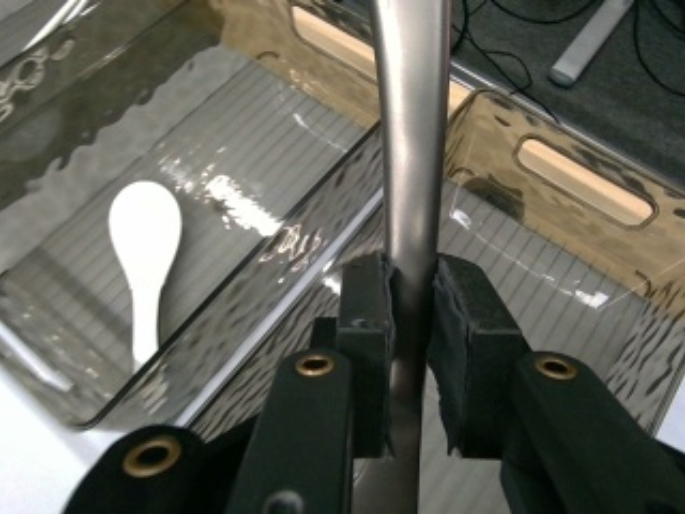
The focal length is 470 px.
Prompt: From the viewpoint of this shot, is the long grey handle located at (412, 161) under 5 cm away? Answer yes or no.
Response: no

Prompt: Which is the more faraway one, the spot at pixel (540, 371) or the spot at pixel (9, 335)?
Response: the spot at pixel (9, 335)

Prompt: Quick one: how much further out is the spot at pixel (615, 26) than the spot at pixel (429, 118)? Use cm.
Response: approx. 126.1 cm

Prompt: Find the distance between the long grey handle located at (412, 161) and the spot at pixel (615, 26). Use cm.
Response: approx. 163.5 cm

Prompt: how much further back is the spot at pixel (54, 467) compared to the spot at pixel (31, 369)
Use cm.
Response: approx. 4.0 cm

